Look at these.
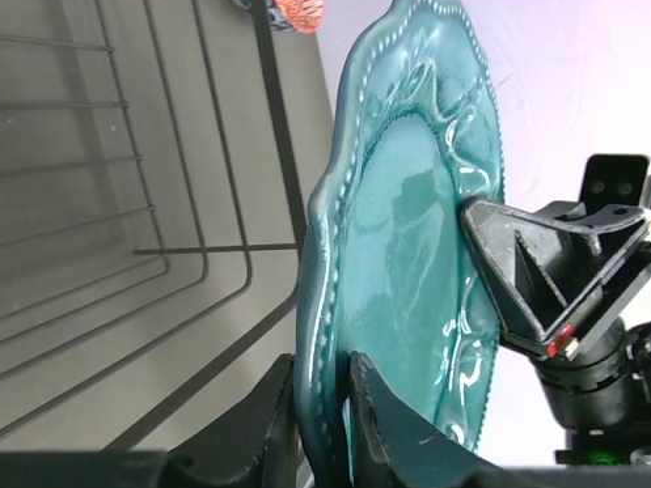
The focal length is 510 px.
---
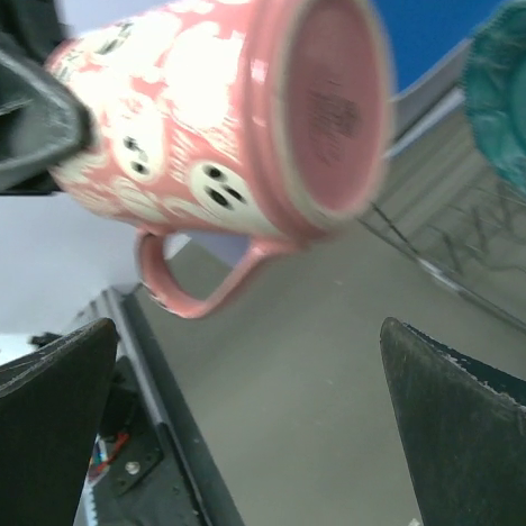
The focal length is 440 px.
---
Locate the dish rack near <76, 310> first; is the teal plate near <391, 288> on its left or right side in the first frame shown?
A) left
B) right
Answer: B
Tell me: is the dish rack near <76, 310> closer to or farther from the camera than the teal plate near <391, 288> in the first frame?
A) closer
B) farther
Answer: B
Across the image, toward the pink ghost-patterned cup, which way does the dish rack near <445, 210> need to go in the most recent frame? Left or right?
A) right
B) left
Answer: B
